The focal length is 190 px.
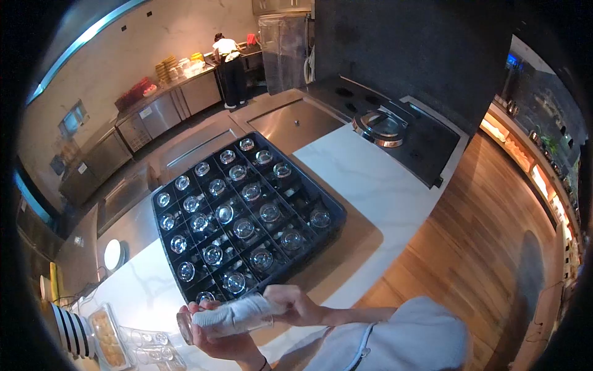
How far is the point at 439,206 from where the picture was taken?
5.676 feet

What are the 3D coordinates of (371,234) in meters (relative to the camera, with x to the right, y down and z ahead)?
(0.220, 0.160, 0.582)

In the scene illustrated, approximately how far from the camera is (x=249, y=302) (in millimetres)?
229

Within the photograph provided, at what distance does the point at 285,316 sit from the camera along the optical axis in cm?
25.1

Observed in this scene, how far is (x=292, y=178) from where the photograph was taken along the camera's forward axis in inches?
25.87

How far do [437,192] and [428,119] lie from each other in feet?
2.138

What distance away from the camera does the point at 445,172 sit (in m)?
0.793

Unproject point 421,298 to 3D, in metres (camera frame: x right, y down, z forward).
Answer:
(0.254, 0.244, 0.298)

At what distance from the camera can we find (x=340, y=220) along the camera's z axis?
0.548 metres

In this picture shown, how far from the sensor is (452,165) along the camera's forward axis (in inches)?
32.67

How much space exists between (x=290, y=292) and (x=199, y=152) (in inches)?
41.22

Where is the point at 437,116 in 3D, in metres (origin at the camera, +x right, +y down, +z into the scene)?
(0.999, -0.519, 1.101)

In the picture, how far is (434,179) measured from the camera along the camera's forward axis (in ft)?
2.503

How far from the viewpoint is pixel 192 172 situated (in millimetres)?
588

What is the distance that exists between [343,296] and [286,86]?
272.9 centimetres

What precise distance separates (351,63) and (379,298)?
207.3cm
